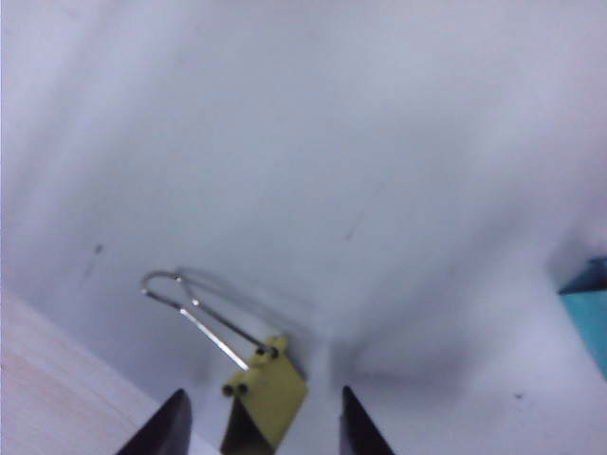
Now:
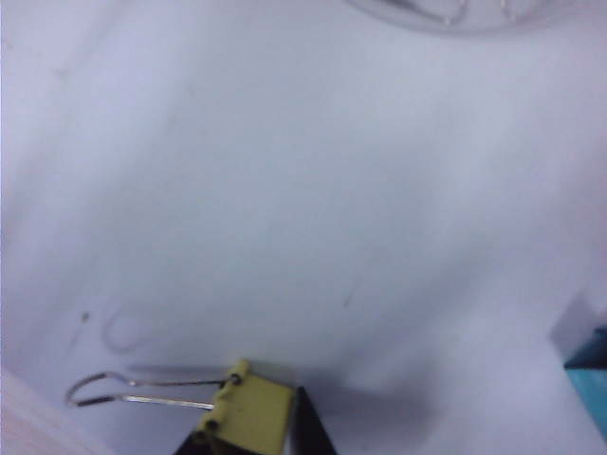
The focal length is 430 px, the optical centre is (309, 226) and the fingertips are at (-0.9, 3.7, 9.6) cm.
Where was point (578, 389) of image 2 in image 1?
[572, 313]
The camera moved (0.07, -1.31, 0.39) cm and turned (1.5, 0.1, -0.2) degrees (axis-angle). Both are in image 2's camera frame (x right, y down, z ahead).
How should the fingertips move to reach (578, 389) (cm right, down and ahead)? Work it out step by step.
Same point in image 1: (572, 313)
Lens distortion: small
Without the rotation = (572, 313) rotated by (-1.5, -0.1, 0.2) degrees = (572, 326)
Disparity in y = 326 - 389 = -63 px
Pixels from centre = 326 - 226 = 100 px
Depth = (focal length * move down - pixels from centre * move ahead) / disparity = (430 * (-1.31) - 100 * 0.39) / (-63) = (-563.3 - 39) / (-63) = -602.3 / (-63) = 9.6 cm
Right of the camera = (x - centre x) * depth / focal length = (578 - 309) * 9.6 / 430 = 6.0 cm
Down from the camera = (y - centre y) * depth / focal length = (389 - 226) * 9.6 / 430 = 3.6 cm
Offset = (right, down, depth) - fingertips = (6.0, 3.6, 9.6) - (-0.9, 3.7, 9.6) = (6.9, -0.1, 0.0) cm
Between the fingers? no
